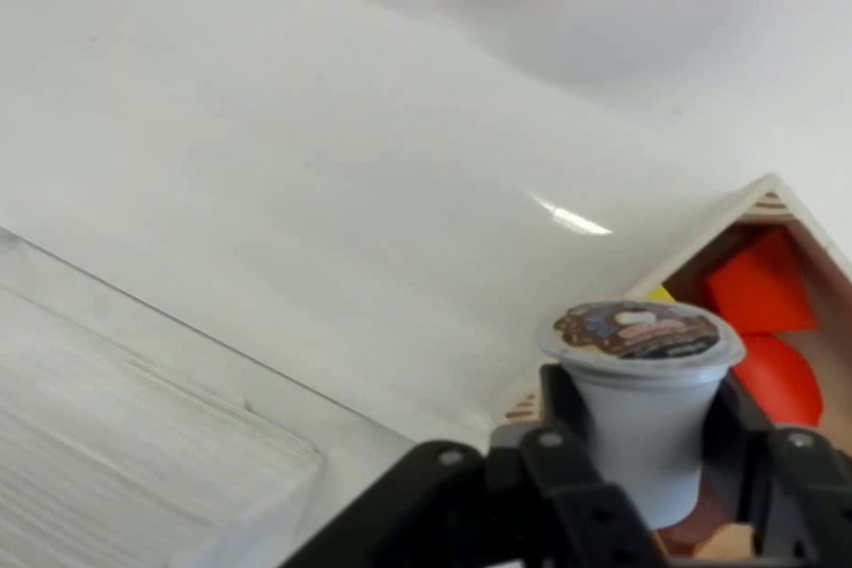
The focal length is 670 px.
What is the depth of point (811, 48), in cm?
27.6
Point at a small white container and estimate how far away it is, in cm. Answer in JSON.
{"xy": [654, 441], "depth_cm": 14.9}
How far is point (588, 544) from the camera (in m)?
0.090
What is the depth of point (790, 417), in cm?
24.5
